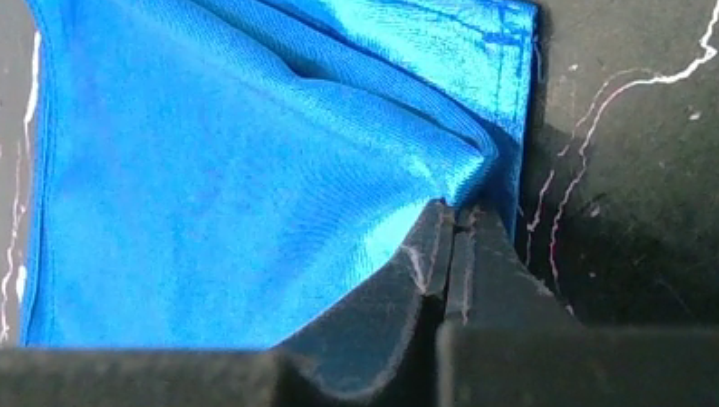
**Which sits closer to the camera, point (53,321) or point (290,38), in this frame?**
point (290,38)

**what's the real distance point (355,301) to point (643,219)
[inches] Number only.**
2.2

**Would point (355,301) be more than 2 in from the camera in this shot? Reply YES or NO.**
YES

**What's the camera's distance to point (210,398), in inches? Number only.**
1.4

**How much distance separates the camera from point (469,47), in inches? Number only.**
5.8

**So how far away from us is point (643,219) in this picture, in inches? Number only.**
4.9

